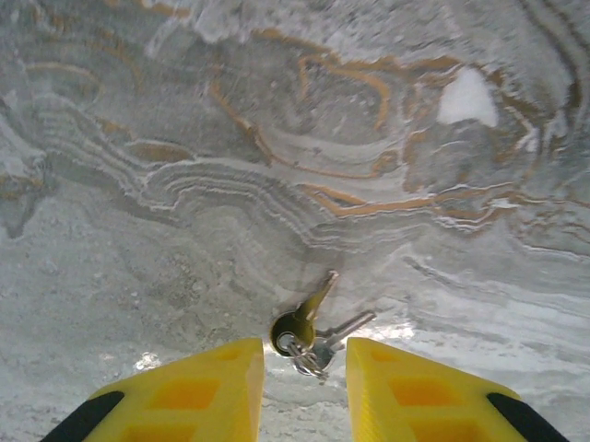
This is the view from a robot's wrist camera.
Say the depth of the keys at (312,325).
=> 4.5 in
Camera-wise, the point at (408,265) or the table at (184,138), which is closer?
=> The table at (184,138)
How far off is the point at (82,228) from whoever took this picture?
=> 3.8 in
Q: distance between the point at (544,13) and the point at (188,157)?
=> 4.7 in
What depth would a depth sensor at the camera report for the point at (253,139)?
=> 4.0 in
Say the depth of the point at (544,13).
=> 4.5 in
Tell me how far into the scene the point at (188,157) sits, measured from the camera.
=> 3.9 in
